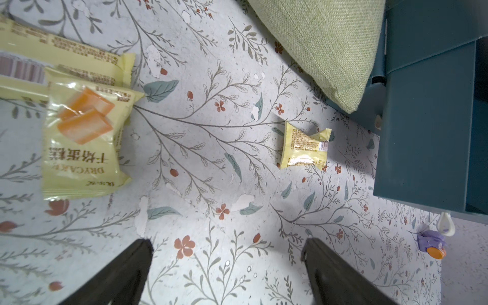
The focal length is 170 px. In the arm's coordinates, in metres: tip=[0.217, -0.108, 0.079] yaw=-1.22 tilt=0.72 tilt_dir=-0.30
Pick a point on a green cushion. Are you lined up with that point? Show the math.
Green cushion: at (328, 32)
Spot straight below the gripper: (195, 215)
Error right in the picture: about 0.097 m
Error up in the picture: about 0.155 m
Picture right, in the arm's axes = (cos(yaw), sin(yaw)) = (cos(-1.22), sin(-1.22)) = (0.344, -0.939)
Picture up, in the arm's axes = (-sin(yaw), cos(yaw)) = (0.939, 0.344)
Move = error right * picture right + error up * picture up = 0.097 * (0.344, -0.939) + 0.155 * (0.939, 0.344) = (0.179, -0.038) m
Goal = tip + move = (0.217, -0.108) + (0.179, -0.038) = (0.396, -0.146) m
Length of the move = sqrt(0.179^2 + (-0.038)^2) = 0.183 m
Lined up (within 0.02 m)? 0.183 >= 0.02, so no
